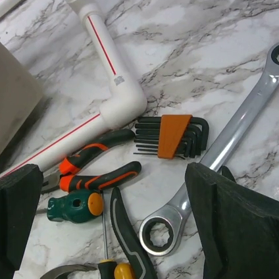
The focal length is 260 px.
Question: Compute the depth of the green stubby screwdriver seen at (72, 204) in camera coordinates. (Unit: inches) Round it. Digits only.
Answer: 10

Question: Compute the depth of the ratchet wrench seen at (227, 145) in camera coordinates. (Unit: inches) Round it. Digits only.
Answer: 9

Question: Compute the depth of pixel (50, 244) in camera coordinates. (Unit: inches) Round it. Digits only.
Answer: 11

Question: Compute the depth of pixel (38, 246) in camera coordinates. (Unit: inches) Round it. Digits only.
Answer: 11

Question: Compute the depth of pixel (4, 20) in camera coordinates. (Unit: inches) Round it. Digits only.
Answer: 20

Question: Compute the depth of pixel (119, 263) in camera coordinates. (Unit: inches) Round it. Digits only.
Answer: 9

